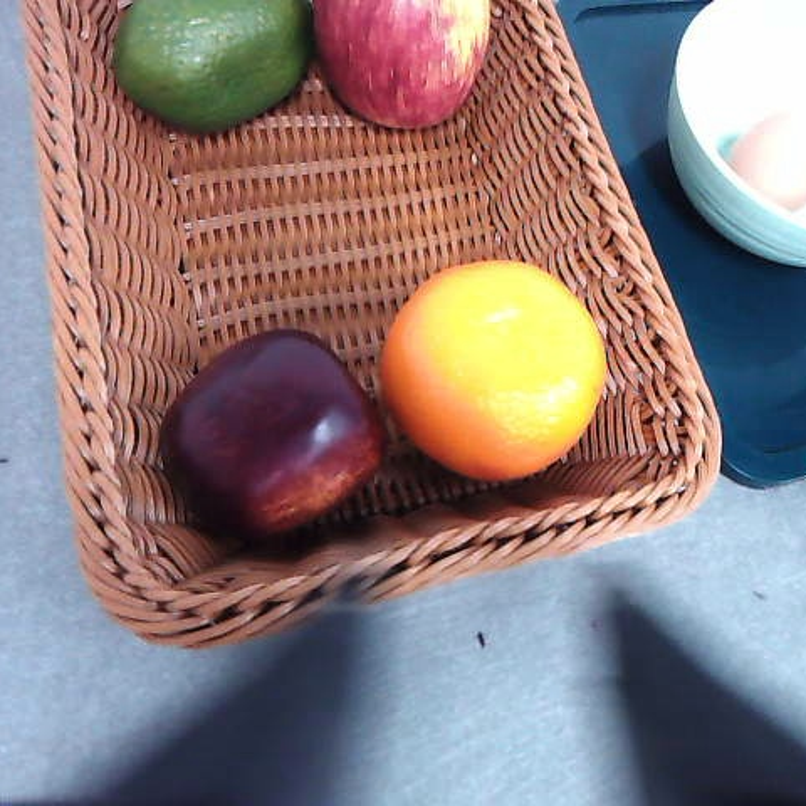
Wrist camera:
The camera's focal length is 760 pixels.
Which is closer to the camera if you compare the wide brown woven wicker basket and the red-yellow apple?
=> the wide brown woven wicker basket
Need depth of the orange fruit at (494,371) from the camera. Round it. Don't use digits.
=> twenty-four centimetres
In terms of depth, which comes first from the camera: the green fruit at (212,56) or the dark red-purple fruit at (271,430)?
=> the dark red-purple fruit
